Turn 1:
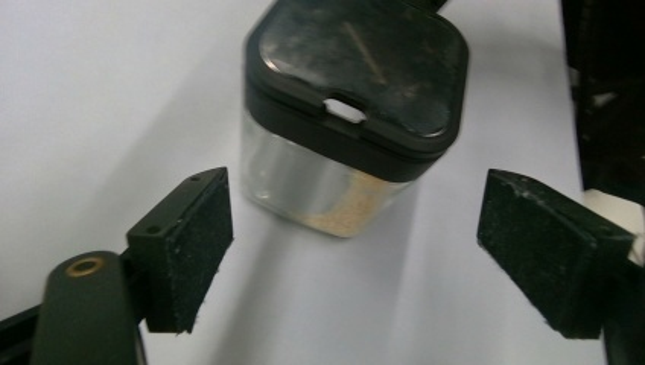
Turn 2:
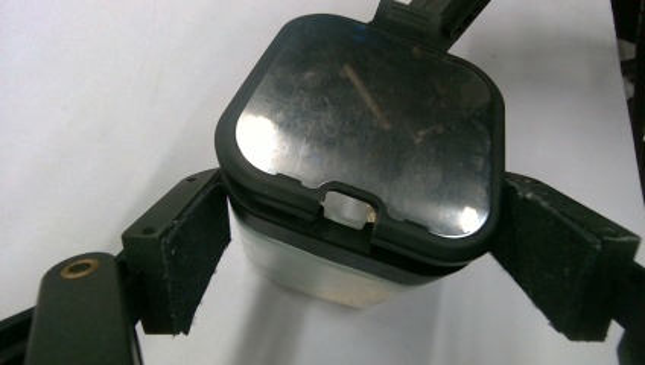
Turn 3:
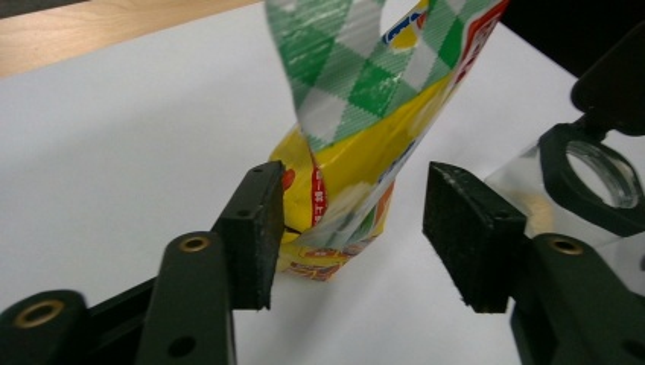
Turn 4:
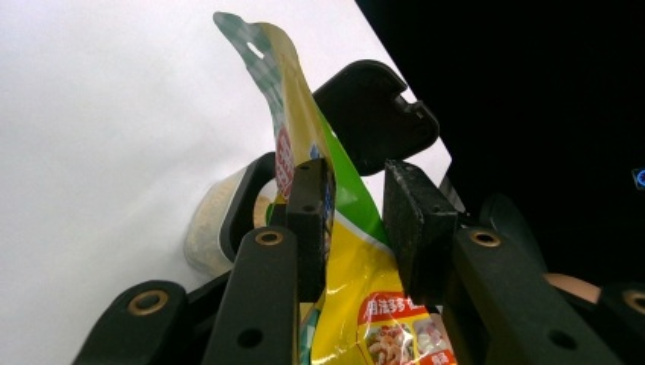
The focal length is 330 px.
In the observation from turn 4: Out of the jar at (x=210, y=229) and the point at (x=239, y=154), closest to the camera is the jar at (x=210, y=229).
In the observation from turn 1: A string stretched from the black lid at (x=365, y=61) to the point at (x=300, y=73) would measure 2.4 cm.
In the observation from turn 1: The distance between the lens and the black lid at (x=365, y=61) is 11.1 cm.
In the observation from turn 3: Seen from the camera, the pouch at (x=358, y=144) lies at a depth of 9.2 cm.
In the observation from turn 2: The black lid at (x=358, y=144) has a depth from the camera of 7.9 cm.
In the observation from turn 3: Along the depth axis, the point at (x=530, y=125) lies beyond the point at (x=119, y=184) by 18.7 cm.
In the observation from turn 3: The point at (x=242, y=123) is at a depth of 25.5 cm.
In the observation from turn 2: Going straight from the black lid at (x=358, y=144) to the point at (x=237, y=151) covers 2.8 cm.
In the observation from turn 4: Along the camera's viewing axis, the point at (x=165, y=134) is 24.8 cm out.
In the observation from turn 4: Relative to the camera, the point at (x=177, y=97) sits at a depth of 26.0 cm.
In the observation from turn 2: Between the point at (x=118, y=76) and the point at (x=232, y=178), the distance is 16.7 cm.
